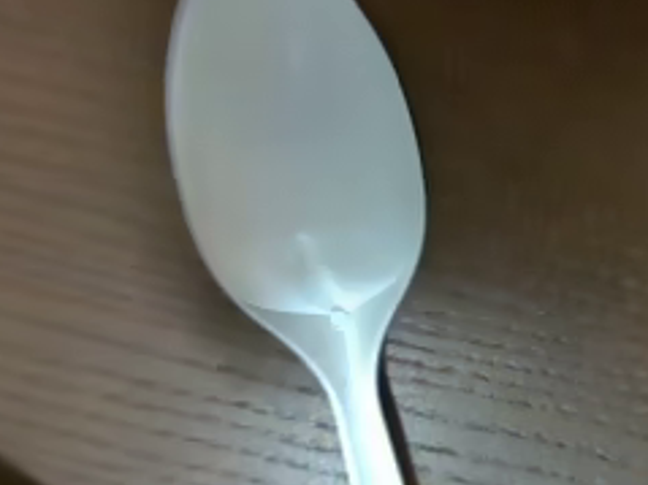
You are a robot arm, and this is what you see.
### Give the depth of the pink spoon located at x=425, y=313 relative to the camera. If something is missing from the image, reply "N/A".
N/A

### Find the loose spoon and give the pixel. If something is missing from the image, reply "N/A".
x=310, y=212

